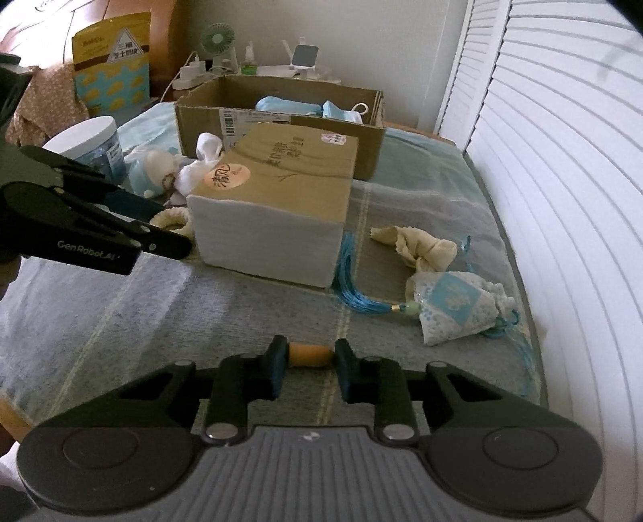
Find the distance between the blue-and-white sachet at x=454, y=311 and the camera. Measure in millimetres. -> 171 mm
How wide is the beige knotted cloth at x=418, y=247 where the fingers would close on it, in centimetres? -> 2.7 cm
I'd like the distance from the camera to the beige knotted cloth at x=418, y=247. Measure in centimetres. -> 20.1 cm
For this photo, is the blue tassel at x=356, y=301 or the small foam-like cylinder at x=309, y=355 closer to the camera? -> the small foam-like cylinder
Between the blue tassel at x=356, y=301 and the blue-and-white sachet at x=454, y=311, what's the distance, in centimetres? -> 6.3 cm
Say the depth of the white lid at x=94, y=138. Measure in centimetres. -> 21.3 cm
